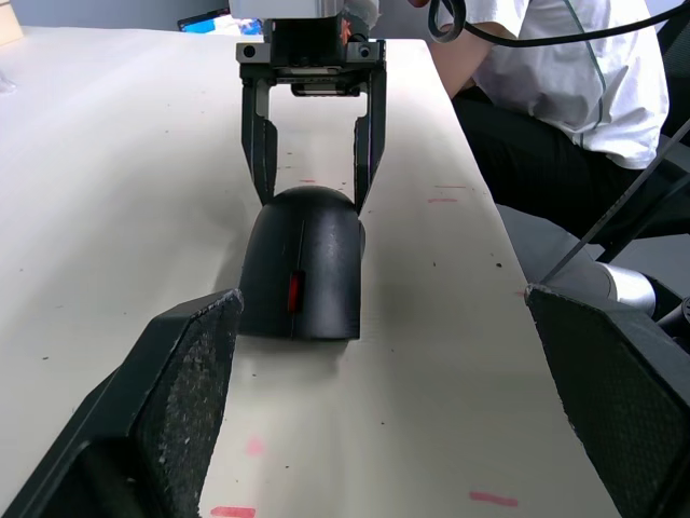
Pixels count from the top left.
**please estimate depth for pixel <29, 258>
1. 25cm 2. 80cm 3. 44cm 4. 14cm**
1. 25cm

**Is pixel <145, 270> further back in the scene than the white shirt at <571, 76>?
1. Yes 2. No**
2. No

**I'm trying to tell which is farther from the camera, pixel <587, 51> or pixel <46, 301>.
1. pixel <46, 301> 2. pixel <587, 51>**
2. pixel <587, 51>

